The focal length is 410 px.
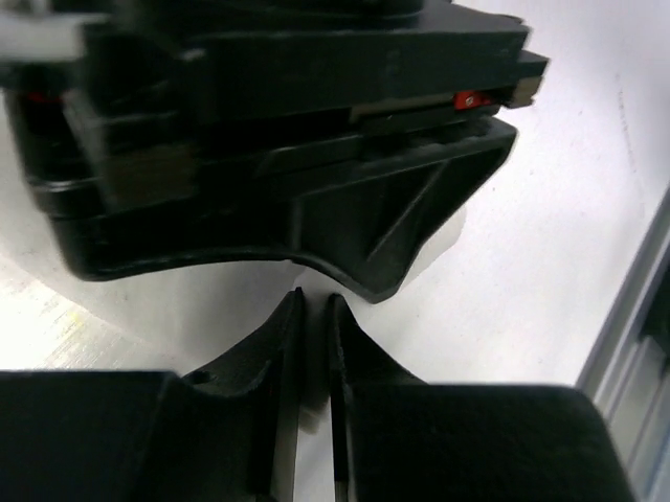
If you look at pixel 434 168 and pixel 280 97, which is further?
pixel 434 168

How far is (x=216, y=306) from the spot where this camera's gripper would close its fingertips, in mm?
39

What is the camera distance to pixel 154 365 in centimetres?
14.4

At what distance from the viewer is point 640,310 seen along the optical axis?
0.26m

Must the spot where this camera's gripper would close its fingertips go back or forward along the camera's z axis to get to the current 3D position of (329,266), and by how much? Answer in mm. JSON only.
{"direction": "back", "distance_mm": 40}

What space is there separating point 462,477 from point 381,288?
0.373 feet

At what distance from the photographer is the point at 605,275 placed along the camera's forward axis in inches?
9.88

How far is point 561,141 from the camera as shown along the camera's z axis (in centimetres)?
24.8

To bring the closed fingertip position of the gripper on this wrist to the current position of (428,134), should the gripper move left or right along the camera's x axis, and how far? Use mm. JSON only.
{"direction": "right", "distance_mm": 26}

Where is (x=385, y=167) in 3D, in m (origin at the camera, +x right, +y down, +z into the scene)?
(0.010, -0.017, 0.079)

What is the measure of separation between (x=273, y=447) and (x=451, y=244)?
16.7cm

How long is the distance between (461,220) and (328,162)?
0.15m

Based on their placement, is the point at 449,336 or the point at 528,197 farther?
the point at 528,197

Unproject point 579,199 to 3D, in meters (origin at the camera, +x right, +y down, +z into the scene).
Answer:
(0.151, -0.033, 0.249)

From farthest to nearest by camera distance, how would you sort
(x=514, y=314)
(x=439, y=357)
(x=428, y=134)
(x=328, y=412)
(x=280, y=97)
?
(x=514, y=314)
(x=439, y=357)
(x=428, y=134)
(x=280, y=97)
(x=328, y=412)

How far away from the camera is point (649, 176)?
28.3 cm

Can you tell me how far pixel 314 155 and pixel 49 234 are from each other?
0.377 feet

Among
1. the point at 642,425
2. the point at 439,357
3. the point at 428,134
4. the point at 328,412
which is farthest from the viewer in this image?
the point at 642,425

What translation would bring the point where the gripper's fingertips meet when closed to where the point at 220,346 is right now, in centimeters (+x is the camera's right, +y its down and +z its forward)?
(-3.6, 1.7, 0.4)

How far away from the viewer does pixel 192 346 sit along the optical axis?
0.15 meters

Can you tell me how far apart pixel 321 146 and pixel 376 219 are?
49 millimetres

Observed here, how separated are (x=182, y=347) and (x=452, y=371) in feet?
0.41

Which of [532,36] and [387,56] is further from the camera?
[532,36]

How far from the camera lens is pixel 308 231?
96 mm

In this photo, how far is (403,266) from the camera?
142 millimetres

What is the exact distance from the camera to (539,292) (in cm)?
22.5

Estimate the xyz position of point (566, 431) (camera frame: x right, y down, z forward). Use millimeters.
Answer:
(19, 14, 32)
